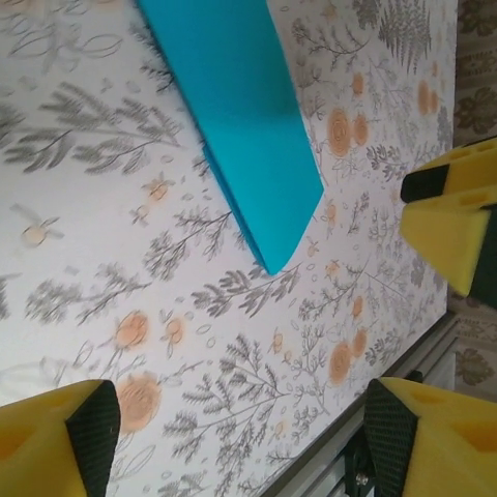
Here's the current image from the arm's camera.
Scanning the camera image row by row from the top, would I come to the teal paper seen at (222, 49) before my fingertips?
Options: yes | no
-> yes
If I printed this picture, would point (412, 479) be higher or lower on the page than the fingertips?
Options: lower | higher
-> lower
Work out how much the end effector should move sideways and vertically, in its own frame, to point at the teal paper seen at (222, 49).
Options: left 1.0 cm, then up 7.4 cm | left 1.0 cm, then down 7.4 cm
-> left 1.0 cm, then up 7.4 cm
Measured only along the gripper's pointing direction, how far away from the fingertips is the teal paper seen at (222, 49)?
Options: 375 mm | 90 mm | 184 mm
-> 184 mm
